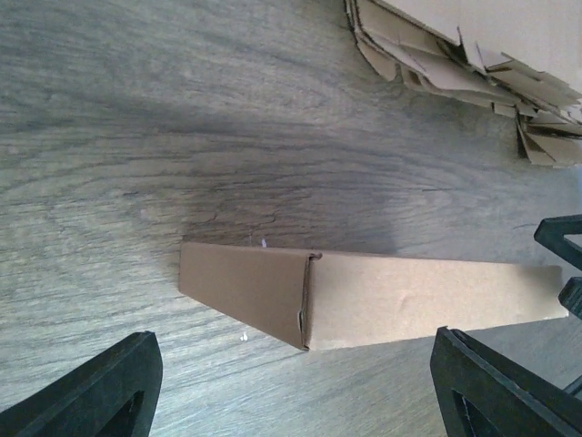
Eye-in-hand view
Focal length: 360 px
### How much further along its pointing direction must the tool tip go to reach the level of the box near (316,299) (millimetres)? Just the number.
20

